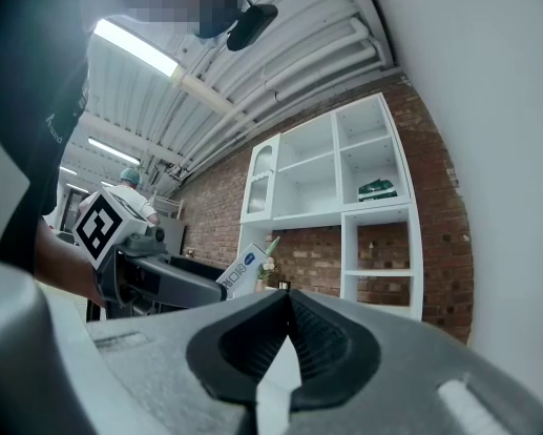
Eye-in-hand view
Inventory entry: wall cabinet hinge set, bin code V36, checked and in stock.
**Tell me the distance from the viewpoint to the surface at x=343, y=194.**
From where the picture was taken, the surface at x=343, y=194 is about 67.7 centimeters away.

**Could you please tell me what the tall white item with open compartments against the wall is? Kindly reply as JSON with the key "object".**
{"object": "shelving unit"}

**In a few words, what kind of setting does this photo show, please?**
An indoor workspace or workshop

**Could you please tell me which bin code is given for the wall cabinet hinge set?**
The bin code for the wall cabinet hinge set is V36.

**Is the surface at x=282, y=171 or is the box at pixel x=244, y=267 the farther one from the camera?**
Between the surface at x=282, y=171 and the box at pixel x=244, y=267, the object deeper in the scene is the surface at x=282, y=171.

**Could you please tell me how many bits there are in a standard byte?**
Eight bits

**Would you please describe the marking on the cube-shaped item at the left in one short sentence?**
It has a black and white square marker pattern, like a printed fiducial tag.

